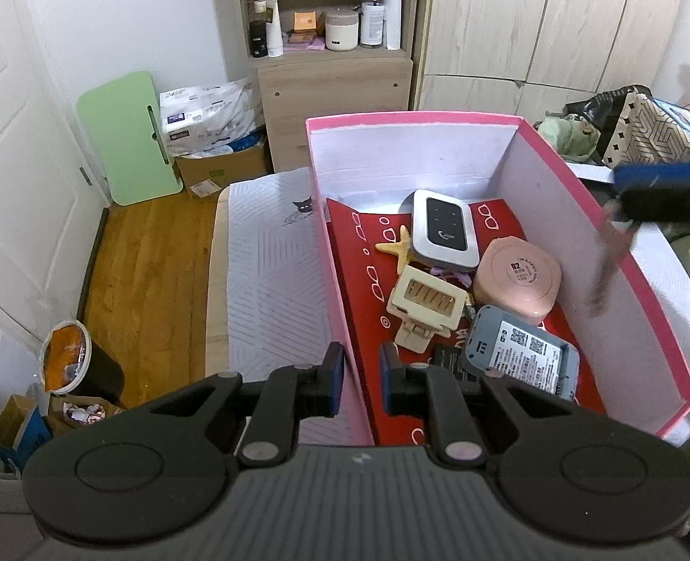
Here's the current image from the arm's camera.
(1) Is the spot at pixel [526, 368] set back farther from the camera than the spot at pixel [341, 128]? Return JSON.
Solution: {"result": false}
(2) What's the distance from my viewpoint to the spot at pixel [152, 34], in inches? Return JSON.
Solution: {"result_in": 34.1}
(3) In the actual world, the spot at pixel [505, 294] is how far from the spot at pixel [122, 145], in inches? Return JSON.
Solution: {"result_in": 58.9}
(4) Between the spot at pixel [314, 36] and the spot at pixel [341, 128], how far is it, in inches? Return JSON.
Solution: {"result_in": 33.9}
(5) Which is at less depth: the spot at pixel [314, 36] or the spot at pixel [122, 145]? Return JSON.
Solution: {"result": "spot at pixel [314, 36]"}
